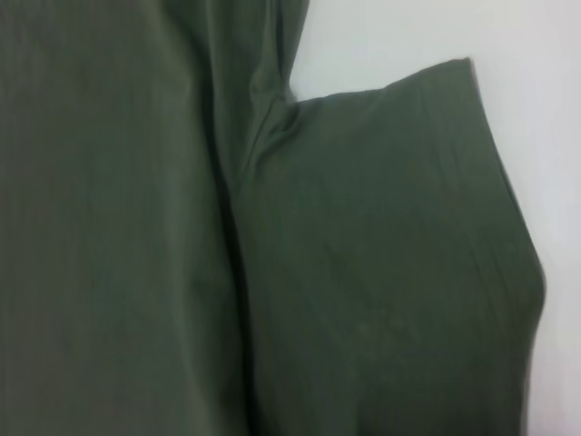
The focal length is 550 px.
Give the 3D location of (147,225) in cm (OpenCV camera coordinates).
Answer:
(-7.4, 0.3, 27.7)

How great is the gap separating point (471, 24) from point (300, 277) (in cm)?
12.6

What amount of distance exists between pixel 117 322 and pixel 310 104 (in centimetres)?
14.1

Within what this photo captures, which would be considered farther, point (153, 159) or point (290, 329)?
point (153, 159)

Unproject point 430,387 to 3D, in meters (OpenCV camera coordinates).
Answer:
(0.049, 0.061, 0.201)

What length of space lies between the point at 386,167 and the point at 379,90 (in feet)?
0.117

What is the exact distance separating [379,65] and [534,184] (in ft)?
0.276

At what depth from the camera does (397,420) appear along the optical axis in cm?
20.4

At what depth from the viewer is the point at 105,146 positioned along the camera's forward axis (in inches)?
11.96

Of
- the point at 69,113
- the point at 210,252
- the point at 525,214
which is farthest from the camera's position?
the point at 69,113

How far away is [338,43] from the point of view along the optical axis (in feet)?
0.834

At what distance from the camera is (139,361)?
260mm

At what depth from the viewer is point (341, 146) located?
0.784 feet

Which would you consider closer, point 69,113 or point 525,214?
point 525,214

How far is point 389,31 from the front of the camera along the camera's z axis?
0.244 m

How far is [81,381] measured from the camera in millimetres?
274

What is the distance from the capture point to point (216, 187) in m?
0.256

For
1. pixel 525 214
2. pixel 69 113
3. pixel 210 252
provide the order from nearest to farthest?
pixel 525 214 < pixel 210 252 < pixel 69 113

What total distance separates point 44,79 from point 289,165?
0.190 m

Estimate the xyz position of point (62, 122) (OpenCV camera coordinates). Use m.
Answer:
(-0.136, -0.057, 0.324)

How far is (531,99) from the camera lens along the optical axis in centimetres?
21.0

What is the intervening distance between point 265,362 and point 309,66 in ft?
0.444
